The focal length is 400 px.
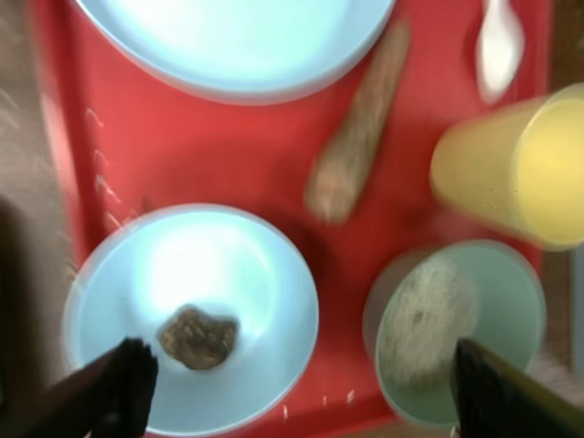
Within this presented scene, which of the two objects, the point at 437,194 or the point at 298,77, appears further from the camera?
the point at 437,194

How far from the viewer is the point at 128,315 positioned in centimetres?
20.3

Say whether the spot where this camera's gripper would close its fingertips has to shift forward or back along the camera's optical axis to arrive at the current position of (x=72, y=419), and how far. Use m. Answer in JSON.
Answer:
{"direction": "back", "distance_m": 0.030}

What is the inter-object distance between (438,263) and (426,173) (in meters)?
0.059

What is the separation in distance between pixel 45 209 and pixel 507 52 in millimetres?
288

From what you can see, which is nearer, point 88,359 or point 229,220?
point 88,359

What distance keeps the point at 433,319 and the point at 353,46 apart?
180 mm

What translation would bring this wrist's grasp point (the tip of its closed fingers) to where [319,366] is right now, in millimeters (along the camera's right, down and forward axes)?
(16, 63, 163)

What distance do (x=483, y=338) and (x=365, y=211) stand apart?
12.4 centimetres

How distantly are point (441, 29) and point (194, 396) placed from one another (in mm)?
258

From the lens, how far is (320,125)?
235 mm

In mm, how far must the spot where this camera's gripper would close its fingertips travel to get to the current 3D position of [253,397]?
128

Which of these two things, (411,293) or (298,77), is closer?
(298,77)

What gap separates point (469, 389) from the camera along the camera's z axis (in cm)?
8.4

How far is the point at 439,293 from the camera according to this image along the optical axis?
26.3 cm

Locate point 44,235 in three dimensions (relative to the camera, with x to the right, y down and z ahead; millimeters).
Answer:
(-130, 9, 211)

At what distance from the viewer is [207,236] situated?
217mm

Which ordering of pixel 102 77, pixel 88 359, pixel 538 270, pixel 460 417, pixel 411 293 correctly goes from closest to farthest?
pixel 460 417
pixel 88 359
pixel 102 77
pixel 411 293
pixel 538 270

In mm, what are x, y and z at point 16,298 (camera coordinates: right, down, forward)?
(-146, 42, 212)

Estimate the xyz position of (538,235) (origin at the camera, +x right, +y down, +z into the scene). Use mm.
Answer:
(117, 8, 182)

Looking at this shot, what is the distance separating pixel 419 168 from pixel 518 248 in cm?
10.1

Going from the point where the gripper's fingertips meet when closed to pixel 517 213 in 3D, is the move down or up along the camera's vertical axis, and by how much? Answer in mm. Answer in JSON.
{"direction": "up", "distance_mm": 37}

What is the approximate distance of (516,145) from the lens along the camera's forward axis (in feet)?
0.562

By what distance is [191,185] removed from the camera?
0.731 feet

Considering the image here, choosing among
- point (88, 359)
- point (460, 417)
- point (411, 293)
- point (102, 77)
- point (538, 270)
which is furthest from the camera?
point (538, 270)

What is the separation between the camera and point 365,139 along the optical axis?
213 millimetres

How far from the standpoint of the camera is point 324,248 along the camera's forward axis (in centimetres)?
24.7
